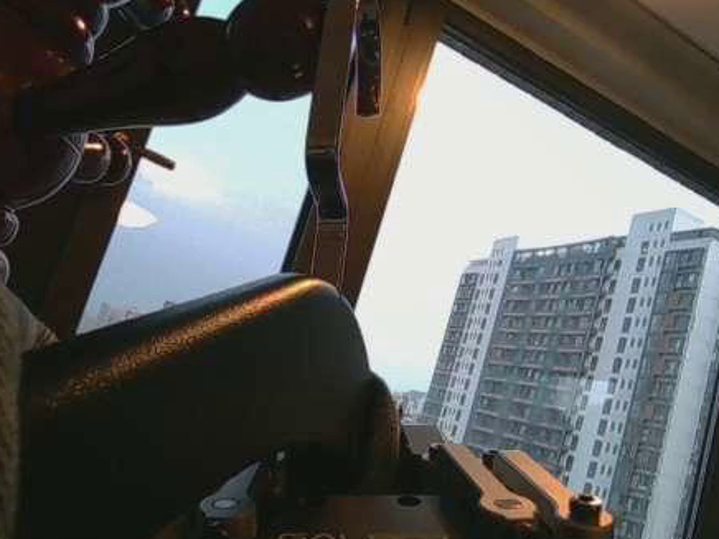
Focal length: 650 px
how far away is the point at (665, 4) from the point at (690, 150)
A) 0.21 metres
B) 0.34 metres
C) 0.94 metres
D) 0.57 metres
D)
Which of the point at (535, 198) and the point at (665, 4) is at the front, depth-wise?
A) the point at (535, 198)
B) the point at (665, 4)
B)
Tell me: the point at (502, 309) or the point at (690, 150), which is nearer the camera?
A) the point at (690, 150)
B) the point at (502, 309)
B)
